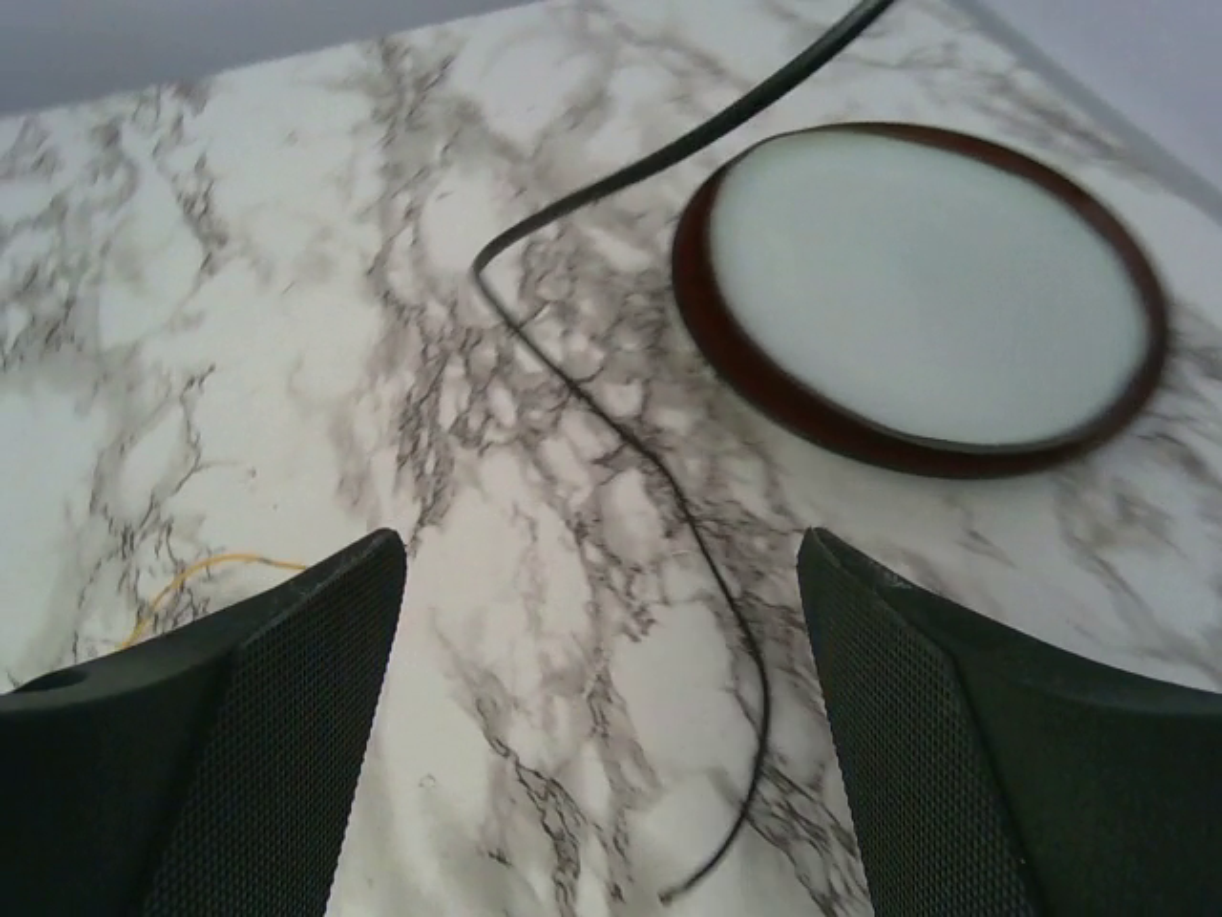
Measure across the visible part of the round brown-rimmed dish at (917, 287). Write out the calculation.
Physical size ≈ 19.9 cm
Opposite edges: (677, 233), (1163, 366)
Size in the image = sqrt((1163 - 677)^2 + (366 - 233)^2) = 504 px
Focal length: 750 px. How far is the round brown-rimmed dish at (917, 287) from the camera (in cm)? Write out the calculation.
Depth = focal length * physical size / size in the image = 750 * 19.9 / 504 = 29.6 cm
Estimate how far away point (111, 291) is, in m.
0.358
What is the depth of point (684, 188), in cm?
38.8
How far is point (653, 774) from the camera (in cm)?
23.7
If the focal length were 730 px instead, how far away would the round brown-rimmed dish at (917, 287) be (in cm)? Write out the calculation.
Depth = focal length * physical size / size in the image = 730 * 19.9 / 504 = 28.8 cm
